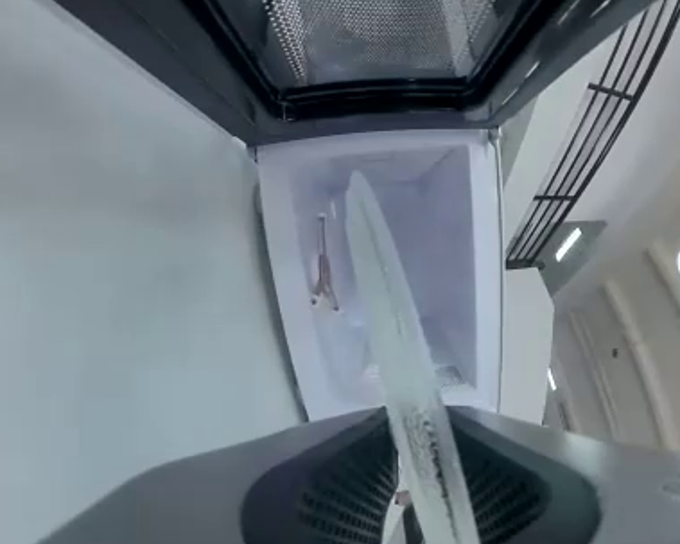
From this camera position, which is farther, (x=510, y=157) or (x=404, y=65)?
(x=510, y=157)

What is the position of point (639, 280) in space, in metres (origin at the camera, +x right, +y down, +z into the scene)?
(5.796, 0.125, 3.273)

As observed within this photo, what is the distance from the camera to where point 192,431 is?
0.160 meters

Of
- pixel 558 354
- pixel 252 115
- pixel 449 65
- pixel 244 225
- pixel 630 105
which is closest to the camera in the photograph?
pixel 449 65

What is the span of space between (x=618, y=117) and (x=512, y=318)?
3.065 metres

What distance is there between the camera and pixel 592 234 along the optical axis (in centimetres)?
358.0

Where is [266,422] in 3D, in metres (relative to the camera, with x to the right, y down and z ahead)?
(-0.079, 0.148, 0.257)

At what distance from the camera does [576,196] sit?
9.066ft

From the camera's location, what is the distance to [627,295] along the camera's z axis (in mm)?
3549

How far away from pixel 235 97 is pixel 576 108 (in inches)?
120.44

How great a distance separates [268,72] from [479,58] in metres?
0.138

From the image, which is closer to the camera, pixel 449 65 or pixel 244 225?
pixel 449 65

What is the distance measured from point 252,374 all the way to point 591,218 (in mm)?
5074

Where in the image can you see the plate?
[408, 383]

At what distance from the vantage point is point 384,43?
137mm

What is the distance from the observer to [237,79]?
14.1 centimetres

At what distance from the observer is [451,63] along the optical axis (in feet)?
0.488

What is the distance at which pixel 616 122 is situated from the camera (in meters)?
1.823
